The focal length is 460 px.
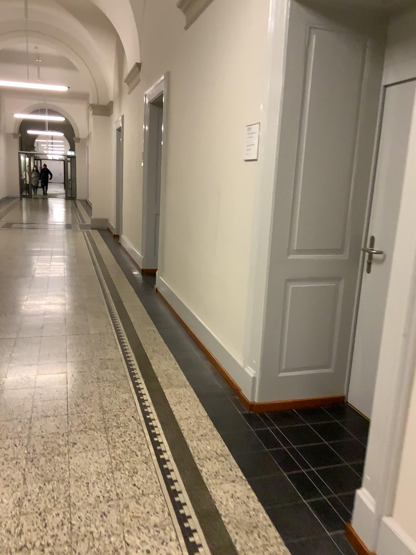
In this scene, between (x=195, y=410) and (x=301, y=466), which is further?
(x=195, y=410)

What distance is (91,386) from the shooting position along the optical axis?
305 cm

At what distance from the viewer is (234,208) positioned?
10.6 feet

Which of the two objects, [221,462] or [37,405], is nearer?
[221,462]

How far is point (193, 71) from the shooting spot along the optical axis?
167 inches

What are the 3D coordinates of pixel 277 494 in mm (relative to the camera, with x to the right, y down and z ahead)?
(318, 1010, 2084)

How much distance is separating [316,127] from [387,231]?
2.39ft

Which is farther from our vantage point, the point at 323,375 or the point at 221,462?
the point at 323,375

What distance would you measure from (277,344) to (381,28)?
6.19 feet

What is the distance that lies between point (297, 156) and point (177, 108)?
2.58 metres

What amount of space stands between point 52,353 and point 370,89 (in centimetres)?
287

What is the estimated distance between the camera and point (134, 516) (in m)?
1.91

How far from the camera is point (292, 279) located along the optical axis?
8.93ft

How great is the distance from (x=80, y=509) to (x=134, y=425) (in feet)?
2.27

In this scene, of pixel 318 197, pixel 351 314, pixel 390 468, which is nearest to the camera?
pixel 390 468

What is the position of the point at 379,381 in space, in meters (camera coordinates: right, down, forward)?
(0.63, 0.40, 1.68)

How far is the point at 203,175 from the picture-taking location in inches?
154

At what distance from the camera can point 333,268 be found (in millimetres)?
2799

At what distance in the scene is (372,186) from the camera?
2748 millimetres

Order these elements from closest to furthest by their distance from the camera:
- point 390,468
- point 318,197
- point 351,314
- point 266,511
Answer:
1. point 390,468
2. point 266,511
3. point 318,197
4. point 351,314

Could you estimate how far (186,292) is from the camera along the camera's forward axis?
177 inches

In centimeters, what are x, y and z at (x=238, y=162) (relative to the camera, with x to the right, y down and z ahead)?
(21, -74, 312)

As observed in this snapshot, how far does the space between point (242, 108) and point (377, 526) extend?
2.46m
